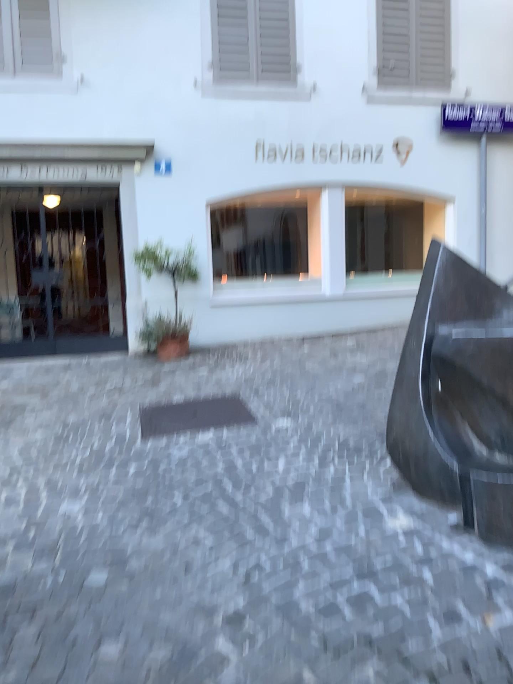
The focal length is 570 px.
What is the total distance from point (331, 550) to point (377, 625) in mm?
516

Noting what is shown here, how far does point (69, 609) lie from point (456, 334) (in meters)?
1.83

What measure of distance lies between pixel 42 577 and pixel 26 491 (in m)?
0.98

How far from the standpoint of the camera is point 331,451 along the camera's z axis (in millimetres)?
3336

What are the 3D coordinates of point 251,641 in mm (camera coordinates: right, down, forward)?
(-14, 1032, 1921)

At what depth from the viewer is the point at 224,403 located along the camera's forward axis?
423cm

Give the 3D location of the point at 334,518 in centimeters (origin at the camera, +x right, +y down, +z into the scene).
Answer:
(35, 83, 257)

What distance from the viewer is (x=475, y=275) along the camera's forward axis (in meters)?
2.68

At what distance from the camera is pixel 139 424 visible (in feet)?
12.8

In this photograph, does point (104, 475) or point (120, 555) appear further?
point (104, 475)

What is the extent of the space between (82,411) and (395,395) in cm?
253

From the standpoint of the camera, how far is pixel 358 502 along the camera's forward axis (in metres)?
2.67

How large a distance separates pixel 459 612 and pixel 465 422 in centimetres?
80

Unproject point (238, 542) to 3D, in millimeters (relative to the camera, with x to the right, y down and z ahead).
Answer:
(-75, 892, 2451)

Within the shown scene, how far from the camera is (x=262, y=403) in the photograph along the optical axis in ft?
14.2

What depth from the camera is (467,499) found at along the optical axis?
228 centimetres

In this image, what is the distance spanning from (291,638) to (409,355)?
1320 mm

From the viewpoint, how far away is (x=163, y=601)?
82.6 inches

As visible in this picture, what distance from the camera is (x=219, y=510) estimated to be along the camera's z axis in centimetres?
275
